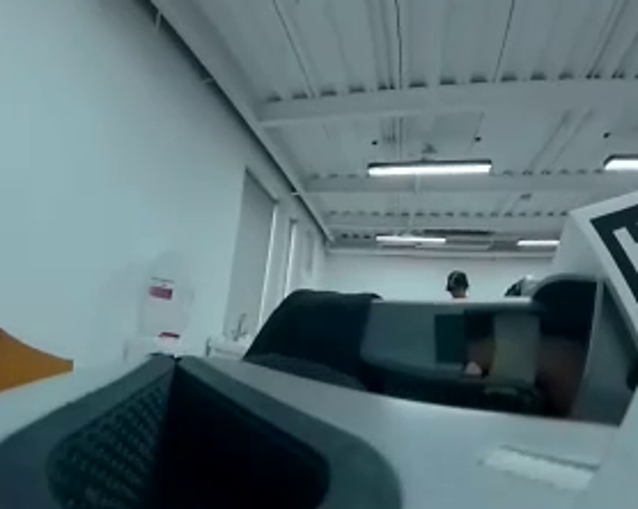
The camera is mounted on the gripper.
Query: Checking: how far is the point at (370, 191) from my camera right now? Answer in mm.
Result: 4510 millimetres
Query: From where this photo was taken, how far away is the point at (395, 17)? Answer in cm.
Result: 201.5 centimetres
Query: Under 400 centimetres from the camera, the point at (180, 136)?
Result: Yes
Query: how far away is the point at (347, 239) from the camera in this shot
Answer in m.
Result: 5.926 metres
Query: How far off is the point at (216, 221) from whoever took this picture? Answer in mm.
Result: 2703 millimetres
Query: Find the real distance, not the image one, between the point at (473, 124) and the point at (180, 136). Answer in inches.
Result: 108.0 inches
